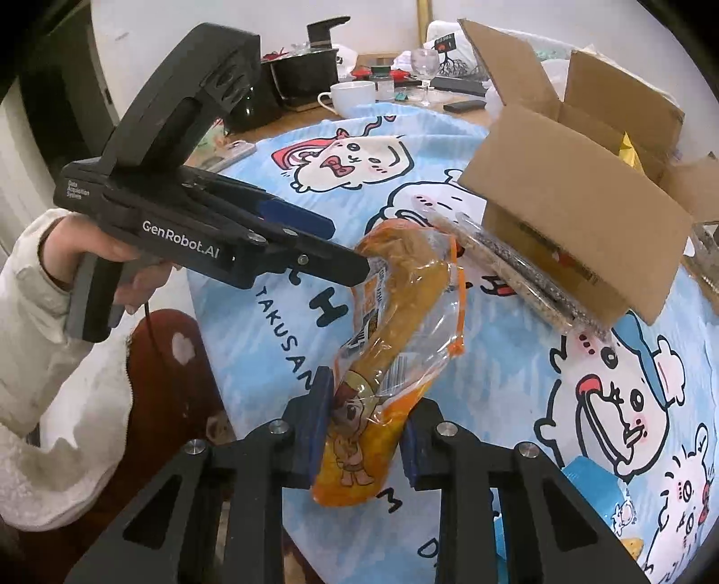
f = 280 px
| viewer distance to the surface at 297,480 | 0.07 m |
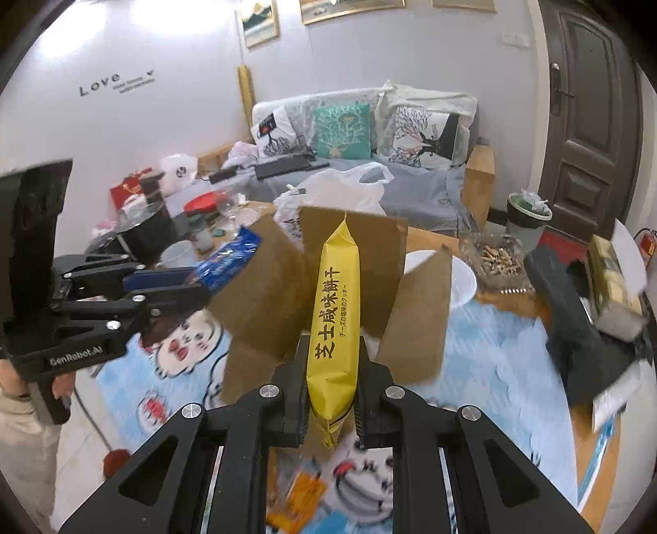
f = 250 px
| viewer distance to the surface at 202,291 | 0.15 m |
